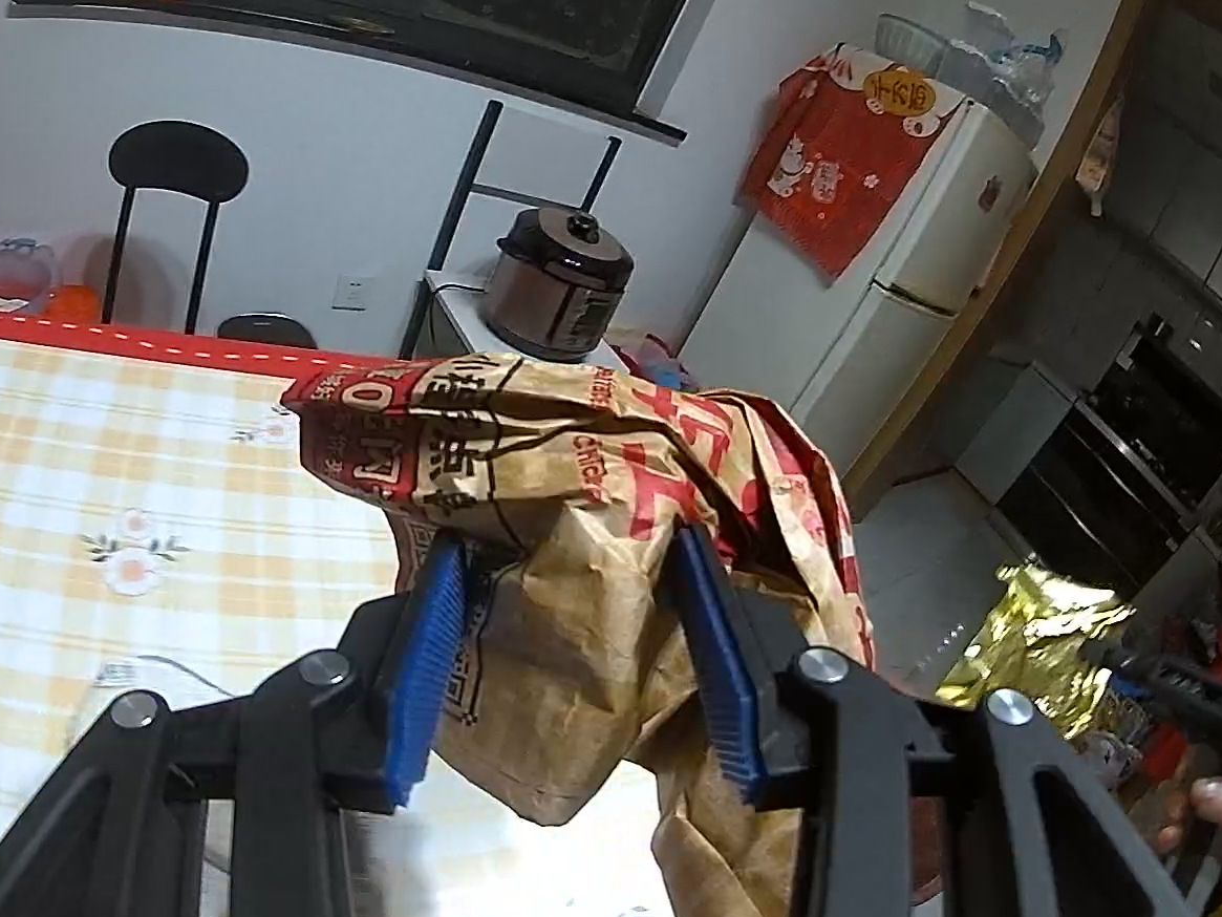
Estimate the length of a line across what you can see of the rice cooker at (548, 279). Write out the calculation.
Actual span ~ 25.9 cm
Edges: (500, 255), (614, 313)
Span in pixels = sqrt((614 - 500)**2 + (313 - 255)**2) = 128 px
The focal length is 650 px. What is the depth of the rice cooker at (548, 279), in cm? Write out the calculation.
Depth = focal length * actual span / span in pixels = 650 * 25.9 / 128 = 131.5 cm
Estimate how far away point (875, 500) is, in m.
2.17
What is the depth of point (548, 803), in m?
0.11
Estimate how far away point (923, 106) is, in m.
1.25
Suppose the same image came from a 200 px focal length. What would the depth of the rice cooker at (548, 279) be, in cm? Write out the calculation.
Depth = focal length * actual span / span in pixels = 200 * 25.9 / 128 = 40.5 cm
